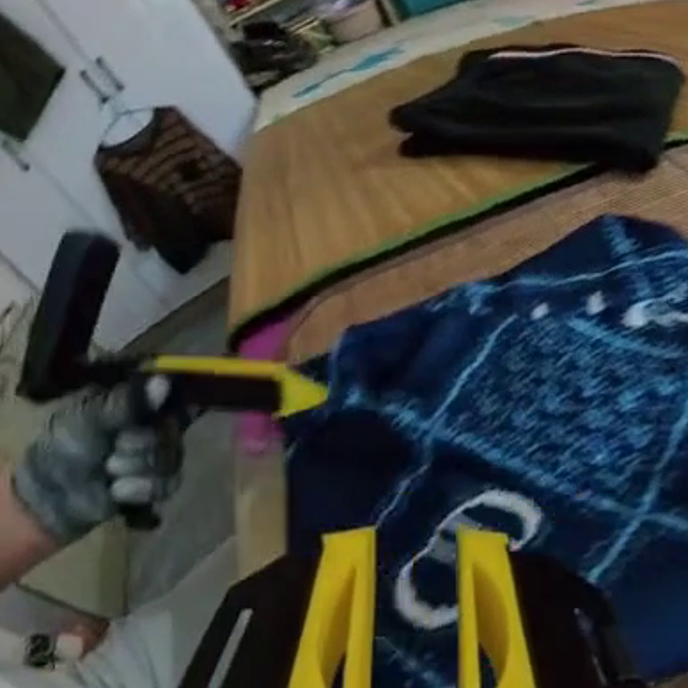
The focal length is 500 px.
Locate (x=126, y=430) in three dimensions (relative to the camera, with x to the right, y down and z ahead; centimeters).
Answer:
(-14.4, 4.8, 31.8)

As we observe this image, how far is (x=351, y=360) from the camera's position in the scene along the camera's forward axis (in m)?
0.367

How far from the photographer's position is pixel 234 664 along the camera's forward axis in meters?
0.073

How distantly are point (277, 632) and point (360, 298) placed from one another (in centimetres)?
40.9

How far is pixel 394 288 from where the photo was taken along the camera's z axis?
464 mm

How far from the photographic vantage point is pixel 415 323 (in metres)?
0.366

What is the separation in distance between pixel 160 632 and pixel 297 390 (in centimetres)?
33.2

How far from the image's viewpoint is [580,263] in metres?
0.353

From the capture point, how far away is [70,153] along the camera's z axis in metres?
2.145

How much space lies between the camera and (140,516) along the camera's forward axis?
0.329 meters

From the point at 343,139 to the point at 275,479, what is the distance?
713 mm

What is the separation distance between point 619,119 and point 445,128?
0.204 m

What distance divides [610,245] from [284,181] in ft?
2.050

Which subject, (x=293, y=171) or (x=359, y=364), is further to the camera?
(x=293, y=171)

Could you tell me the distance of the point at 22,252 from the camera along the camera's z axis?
2329 mm

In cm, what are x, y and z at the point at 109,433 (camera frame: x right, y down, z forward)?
(-16.0, 5.0, 32.3)

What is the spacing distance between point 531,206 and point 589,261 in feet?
0.467

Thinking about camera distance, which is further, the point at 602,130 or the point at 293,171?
the point at 293,171

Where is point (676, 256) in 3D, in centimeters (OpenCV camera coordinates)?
(22.2, -7.8, 31.0)

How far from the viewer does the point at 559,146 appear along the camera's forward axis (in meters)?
0.512
